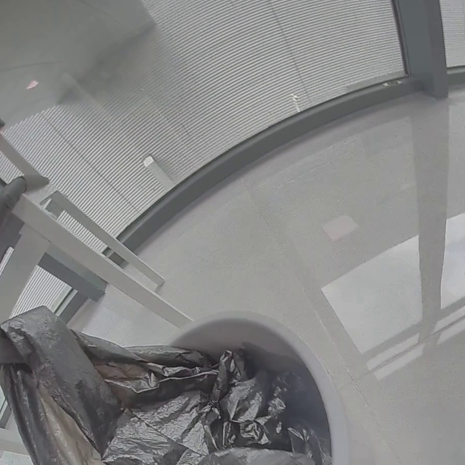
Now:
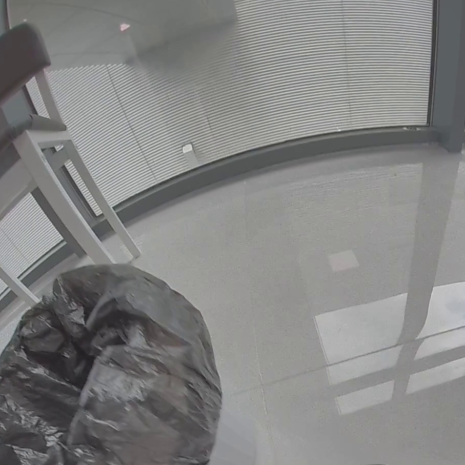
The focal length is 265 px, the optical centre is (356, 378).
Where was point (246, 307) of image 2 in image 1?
[307, 307]
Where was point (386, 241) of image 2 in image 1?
[419, 211]
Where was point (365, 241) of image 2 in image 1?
[398, 214]
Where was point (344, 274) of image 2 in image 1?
[392, 254]
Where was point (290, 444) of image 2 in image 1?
[399, 426]
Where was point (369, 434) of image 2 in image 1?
out of view
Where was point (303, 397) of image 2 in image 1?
[396, 381]
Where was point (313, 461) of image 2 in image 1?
[423, 436]
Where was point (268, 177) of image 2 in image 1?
[266, 168]
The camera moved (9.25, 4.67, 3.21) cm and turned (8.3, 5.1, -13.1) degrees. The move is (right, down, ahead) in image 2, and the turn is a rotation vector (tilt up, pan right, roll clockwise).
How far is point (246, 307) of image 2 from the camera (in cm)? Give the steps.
Same point in image 1: (307, 307)
Lens distortion: too large to triangulate
Depth ≈ 46.3 cm
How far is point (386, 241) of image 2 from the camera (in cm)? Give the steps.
Same point in image 1: (419, 211)
Lens distortion: too large to triangulate
Depth ≈ 52.9 cm
